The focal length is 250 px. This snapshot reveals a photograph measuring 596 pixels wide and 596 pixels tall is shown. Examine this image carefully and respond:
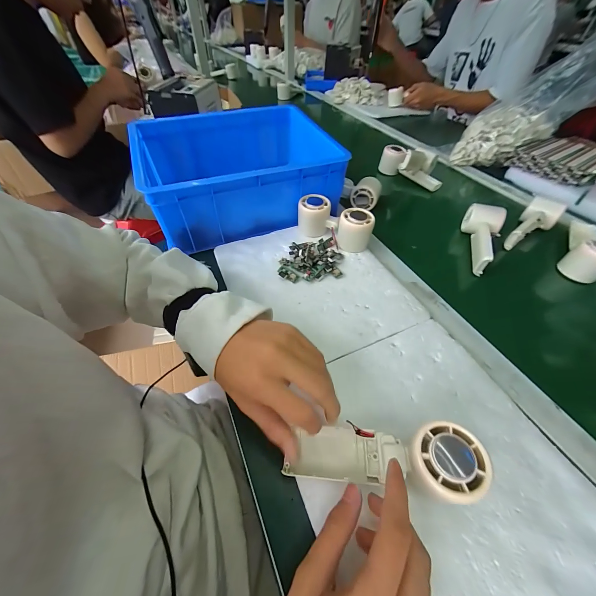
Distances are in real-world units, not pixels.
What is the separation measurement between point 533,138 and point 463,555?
2.800 feet

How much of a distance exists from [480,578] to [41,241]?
0.45 meters

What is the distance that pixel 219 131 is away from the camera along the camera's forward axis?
21.29 inches

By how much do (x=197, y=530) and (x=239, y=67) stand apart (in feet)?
8.00

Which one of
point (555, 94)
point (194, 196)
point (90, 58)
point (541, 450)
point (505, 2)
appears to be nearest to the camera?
point (541, 450)

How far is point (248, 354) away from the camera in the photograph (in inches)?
8.07

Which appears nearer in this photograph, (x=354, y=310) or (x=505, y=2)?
(x=354, y=310)

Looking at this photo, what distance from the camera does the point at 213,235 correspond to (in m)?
0.45

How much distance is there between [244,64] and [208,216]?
1994 millimetres

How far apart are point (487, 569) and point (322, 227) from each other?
1.436ft

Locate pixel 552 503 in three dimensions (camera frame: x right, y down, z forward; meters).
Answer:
(0.227, 0.183, 0.225)

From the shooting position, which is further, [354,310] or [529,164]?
[529,164]

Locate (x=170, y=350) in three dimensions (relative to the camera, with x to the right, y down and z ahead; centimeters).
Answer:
(-39.9, 16.4, 79.4)

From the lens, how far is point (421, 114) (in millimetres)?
1002

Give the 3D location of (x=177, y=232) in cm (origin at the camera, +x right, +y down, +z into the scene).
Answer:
(-19.7, -10.7, 41.4)

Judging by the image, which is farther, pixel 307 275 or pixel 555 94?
pixel 555 94

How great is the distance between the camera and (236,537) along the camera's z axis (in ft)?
0.99

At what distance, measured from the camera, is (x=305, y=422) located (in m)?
0.20

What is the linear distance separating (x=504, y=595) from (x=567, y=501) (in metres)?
0.10

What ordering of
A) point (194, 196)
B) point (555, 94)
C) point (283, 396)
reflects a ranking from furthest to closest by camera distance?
point (555, 94), point (194, 196), point (283, 396)

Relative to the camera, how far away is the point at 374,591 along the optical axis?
141mm

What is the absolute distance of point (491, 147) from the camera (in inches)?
24.91

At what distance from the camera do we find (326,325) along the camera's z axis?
34.3cm
